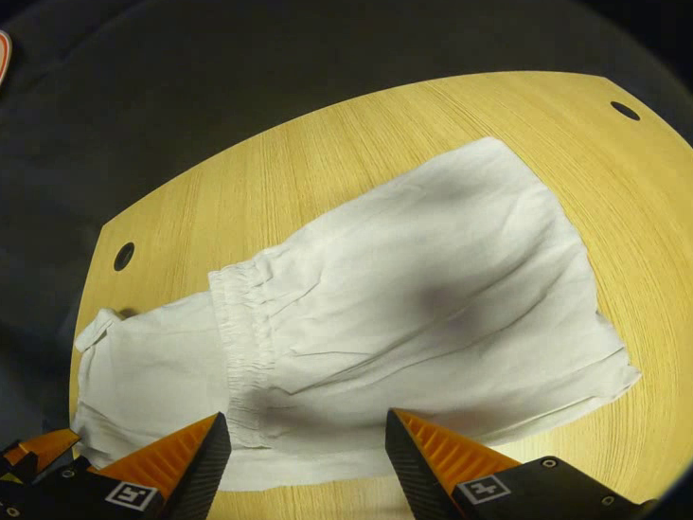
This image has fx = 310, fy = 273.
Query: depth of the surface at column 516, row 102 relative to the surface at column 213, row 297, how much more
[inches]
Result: ~4.0 inches.
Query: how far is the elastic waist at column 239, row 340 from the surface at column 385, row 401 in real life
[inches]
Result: ~4.7 inches.
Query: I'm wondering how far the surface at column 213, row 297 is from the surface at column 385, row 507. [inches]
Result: ~9.0 inches.
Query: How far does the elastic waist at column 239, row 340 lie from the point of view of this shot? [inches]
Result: ~8.0 inches.
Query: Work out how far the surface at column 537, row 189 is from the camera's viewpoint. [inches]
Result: ~7.4 inches.
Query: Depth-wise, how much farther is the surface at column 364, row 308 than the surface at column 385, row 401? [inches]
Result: ~2.4 inches.
